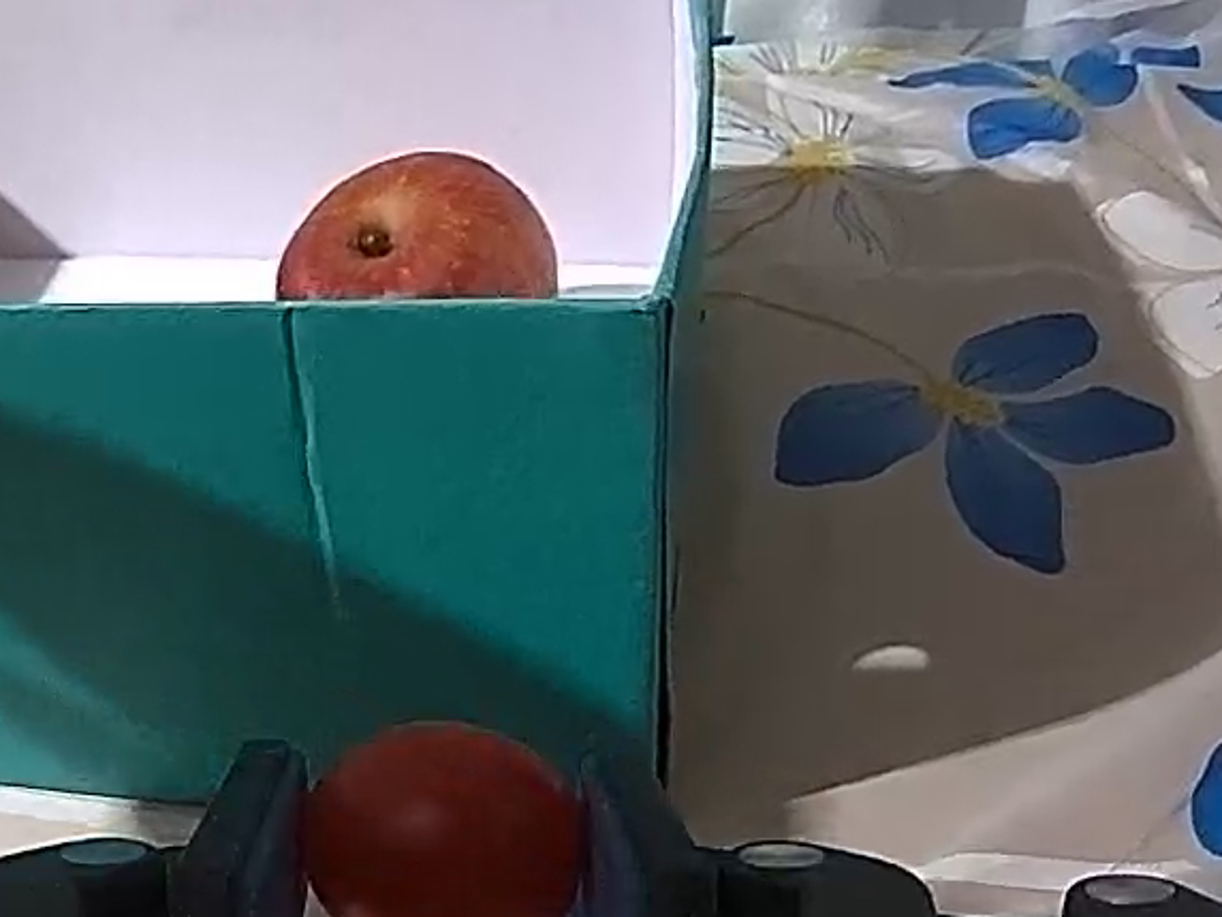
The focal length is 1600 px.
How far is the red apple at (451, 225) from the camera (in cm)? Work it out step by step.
True size ~ 5.8 cm
Opposite edges: (297, 227), (545, 224)
Size in the image = sqrt((545 - 297)**2 + (227 - 224)**2) = 248 px
Depth = focal length * true size / size in the image = 1600 * 5.8 / 248 = 37.4 cm
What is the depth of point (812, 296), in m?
0.426
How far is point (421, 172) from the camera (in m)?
0.370
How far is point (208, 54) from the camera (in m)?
0.426
